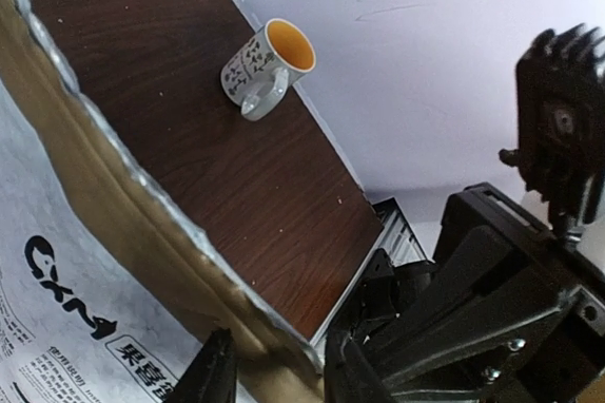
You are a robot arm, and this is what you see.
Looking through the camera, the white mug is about 18 in away.
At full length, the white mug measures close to 5 in.
